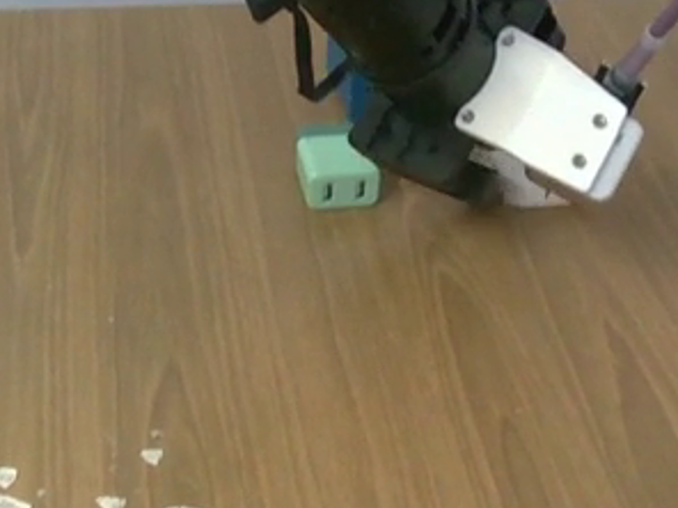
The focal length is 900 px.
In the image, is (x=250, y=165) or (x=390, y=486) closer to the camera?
(x=390, y=486)

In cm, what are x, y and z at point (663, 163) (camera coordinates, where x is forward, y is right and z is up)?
(55.3, 20.3, 5.7)

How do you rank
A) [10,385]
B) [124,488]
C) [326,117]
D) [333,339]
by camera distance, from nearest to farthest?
[124,488] < [10,385] < [333,339] < [326,117]

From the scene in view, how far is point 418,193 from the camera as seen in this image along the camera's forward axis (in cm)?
51.9

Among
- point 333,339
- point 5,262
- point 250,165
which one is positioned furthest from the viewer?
point 250,165

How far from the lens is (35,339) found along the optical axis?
16.73 inches

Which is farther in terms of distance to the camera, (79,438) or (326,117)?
(326,117)

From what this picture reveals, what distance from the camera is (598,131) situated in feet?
1.273

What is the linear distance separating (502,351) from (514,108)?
0.115 metres

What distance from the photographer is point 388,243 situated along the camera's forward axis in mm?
485

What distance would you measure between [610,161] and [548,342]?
97mm

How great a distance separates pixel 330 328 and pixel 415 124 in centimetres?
10.5

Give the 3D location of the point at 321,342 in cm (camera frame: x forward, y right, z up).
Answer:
(43.1, -0.8, -4.3)

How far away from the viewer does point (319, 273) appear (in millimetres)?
465

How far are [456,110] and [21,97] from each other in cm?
28.8

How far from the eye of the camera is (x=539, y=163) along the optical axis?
39.8cm

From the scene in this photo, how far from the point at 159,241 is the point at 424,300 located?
14.1 centimetres

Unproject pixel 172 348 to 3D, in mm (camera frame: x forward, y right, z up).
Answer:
(424, -76, -45)

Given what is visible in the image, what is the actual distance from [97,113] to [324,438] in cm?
27.0

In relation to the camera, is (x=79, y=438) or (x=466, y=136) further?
(x=466, y=136)

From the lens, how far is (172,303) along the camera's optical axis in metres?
0.445

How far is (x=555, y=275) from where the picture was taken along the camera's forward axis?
472 millimetres

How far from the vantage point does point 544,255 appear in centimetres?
48.3
